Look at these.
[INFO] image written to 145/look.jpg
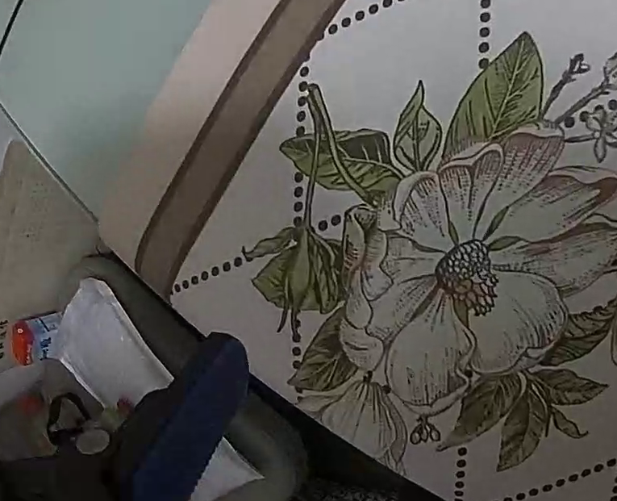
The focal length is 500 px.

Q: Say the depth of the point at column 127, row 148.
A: Around 26.1 centimetres.
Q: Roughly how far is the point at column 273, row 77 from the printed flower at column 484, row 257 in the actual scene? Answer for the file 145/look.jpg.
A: Approximately 12.5 centimetres.
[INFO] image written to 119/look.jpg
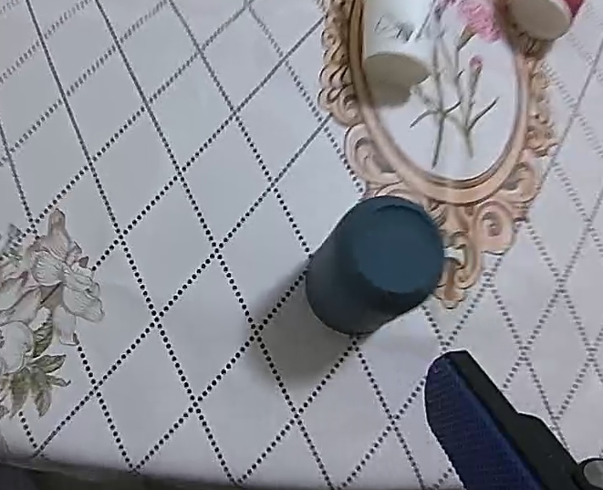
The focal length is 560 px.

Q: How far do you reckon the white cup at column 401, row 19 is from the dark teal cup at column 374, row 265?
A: ~20.7 centimetres
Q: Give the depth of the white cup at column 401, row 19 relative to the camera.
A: 39.2 centimetres.
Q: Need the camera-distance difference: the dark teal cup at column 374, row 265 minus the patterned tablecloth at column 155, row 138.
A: Roughly -11.1 centimetres.
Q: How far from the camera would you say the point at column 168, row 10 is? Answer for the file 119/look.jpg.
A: Close to 43.3 centimetres.
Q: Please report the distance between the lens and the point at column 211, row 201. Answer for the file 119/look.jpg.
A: I'd estimate 39.7 centimetres.
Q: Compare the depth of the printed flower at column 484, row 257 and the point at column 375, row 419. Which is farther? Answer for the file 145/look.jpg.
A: The point at column 375, row 419 is farther.
